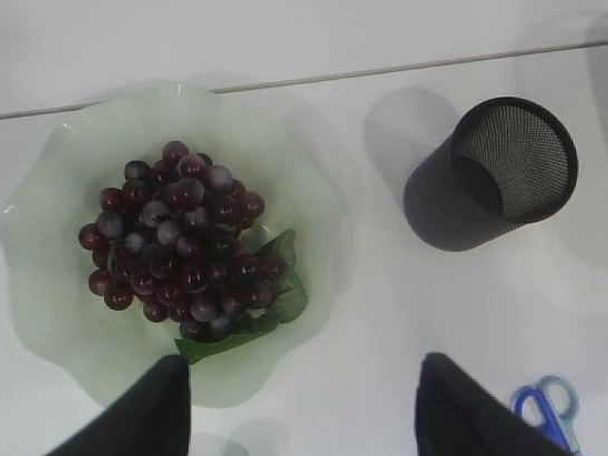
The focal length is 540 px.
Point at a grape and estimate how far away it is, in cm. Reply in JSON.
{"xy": [92, 239], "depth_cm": 36.8}
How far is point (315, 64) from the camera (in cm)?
45.2
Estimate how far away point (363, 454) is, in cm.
39.7
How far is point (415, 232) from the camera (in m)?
0.43
